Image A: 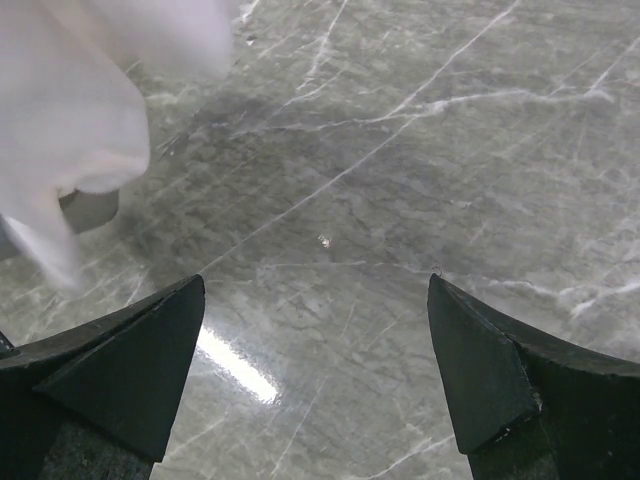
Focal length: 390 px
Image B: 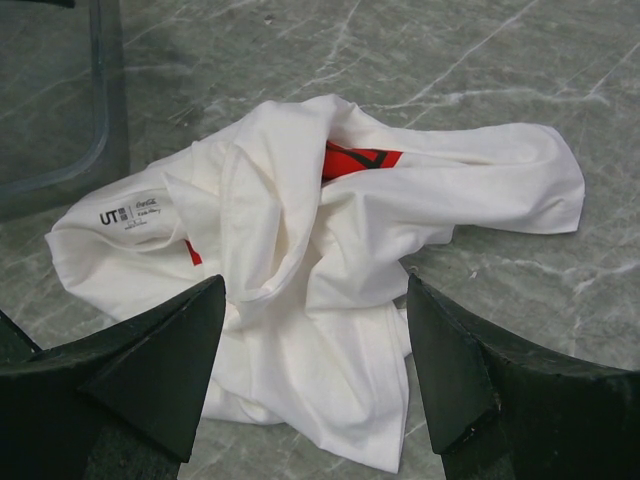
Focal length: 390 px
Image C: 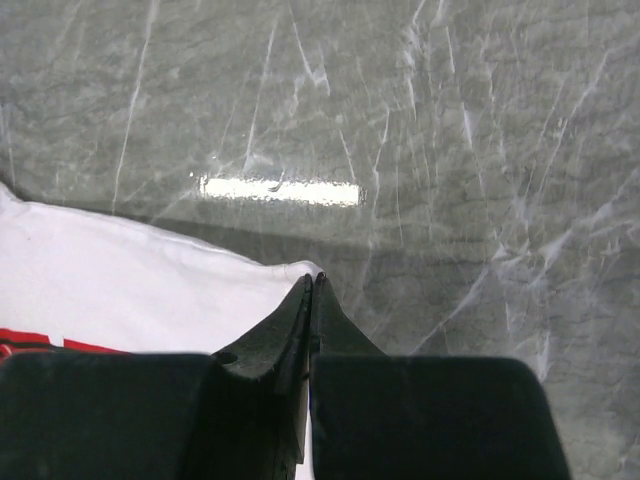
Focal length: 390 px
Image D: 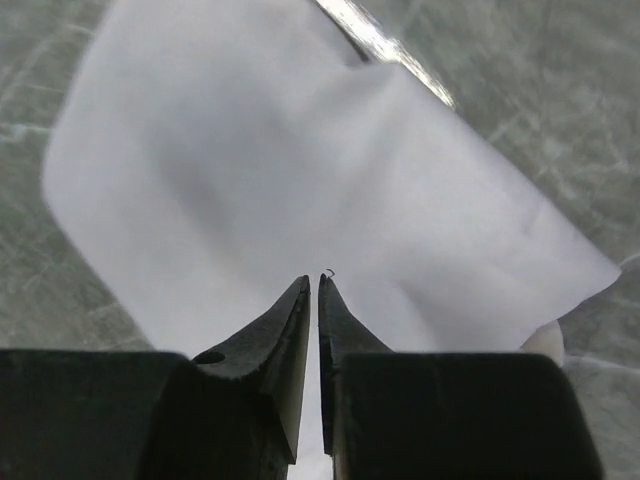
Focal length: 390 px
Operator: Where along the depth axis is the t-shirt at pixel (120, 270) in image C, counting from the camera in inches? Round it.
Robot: ~13 inches
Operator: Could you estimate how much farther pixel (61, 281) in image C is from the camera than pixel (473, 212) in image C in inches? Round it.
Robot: ~5 inches
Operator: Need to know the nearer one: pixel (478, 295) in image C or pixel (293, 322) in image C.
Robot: pixel (293, 322) in image C
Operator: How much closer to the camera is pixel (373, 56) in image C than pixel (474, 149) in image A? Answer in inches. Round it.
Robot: 5 inches
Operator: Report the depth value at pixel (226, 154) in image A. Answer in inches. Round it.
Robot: ~16 inches
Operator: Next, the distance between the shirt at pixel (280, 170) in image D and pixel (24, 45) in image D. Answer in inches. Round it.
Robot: ~9 inches
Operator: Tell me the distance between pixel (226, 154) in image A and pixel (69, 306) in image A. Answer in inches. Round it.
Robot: ~9 inches
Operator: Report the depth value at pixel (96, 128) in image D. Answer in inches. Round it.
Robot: ~9 inches
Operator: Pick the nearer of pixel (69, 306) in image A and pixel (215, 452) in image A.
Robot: pixel (215, 452) in image A
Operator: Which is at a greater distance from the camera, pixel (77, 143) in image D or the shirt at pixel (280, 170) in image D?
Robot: pixel (77, 143) in image D
